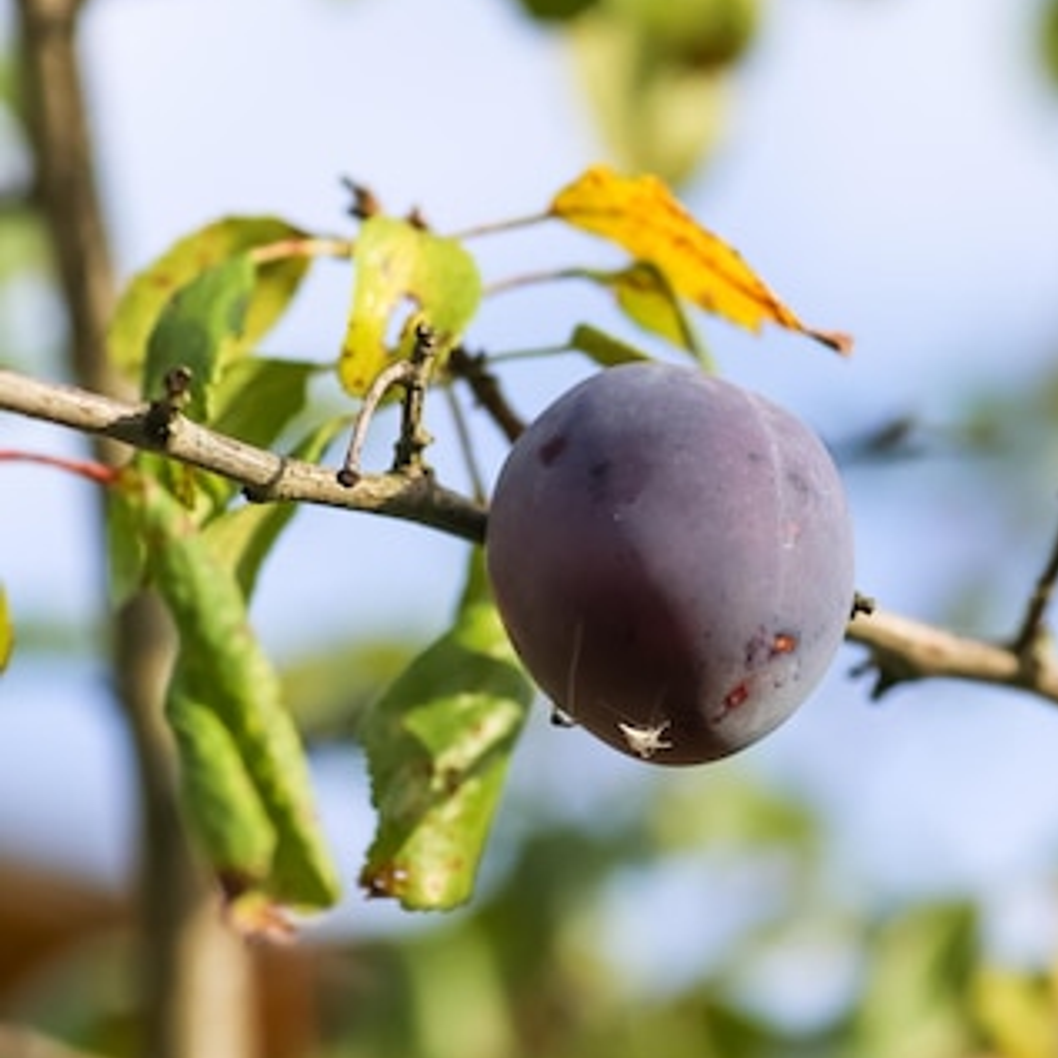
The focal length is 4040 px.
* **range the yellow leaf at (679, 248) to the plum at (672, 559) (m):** 0.063
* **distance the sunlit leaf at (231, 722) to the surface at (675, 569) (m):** 0.047
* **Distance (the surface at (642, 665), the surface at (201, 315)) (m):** 0.066
